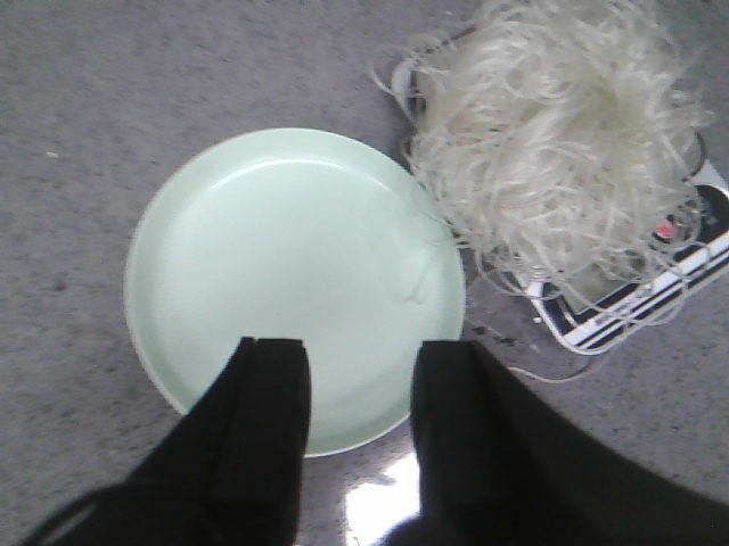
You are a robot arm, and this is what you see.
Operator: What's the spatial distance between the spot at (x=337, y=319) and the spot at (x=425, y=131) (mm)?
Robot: ~117 millimetres
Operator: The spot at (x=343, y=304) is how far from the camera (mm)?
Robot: ~326 millimetres
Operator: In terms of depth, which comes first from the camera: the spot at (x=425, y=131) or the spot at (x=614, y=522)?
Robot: the spot at (x=614, y=522)
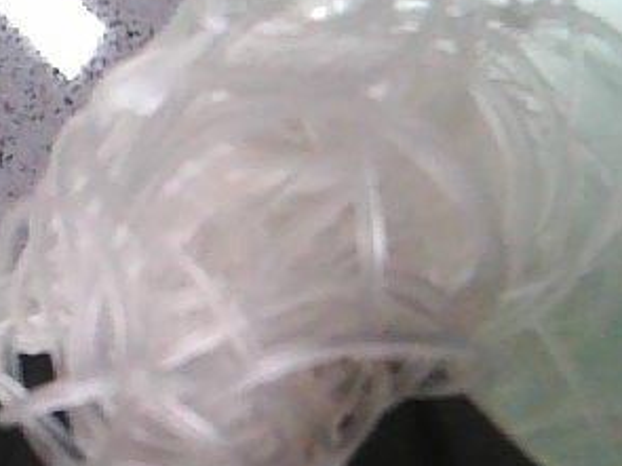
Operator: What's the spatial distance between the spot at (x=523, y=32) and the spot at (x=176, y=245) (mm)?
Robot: ~138 millimetres
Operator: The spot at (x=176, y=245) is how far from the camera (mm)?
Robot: ~99 millimetres
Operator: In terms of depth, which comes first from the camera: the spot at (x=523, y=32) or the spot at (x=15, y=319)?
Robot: the spot at (x=15, y=319)
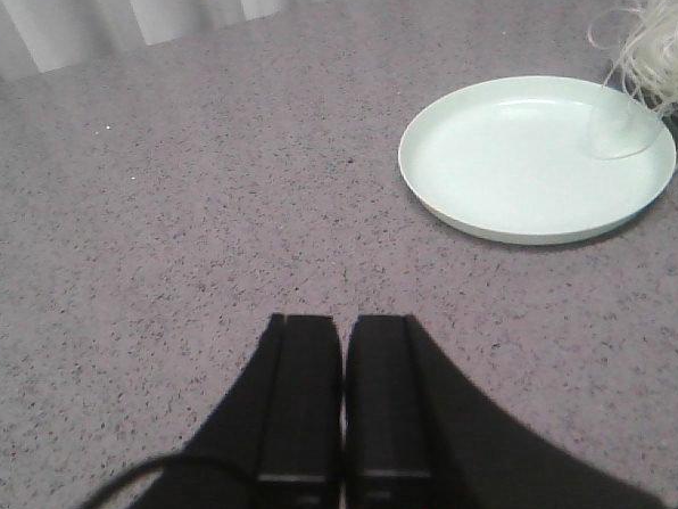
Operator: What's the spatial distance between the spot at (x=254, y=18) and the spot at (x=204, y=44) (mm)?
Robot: ~80 millimetres
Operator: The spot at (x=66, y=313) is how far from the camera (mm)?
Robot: ~388 millimetres
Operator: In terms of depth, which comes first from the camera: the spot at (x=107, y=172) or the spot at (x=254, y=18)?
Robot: the spot at (x=107, y=172)
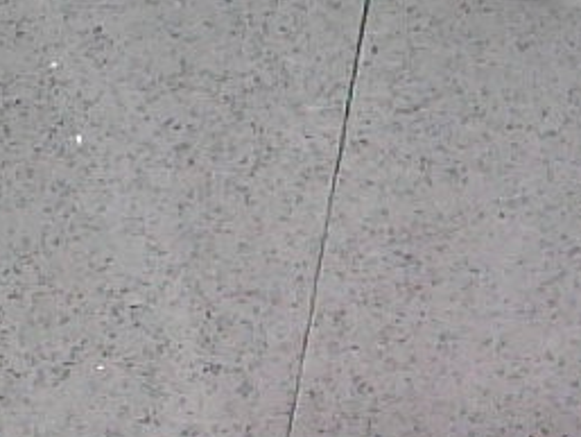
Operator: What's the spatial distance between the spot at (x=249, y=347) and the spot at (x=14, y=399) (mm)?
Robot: ~78 millimetres
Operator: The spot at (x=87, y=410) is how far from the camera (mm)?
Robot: ~368 millimetres
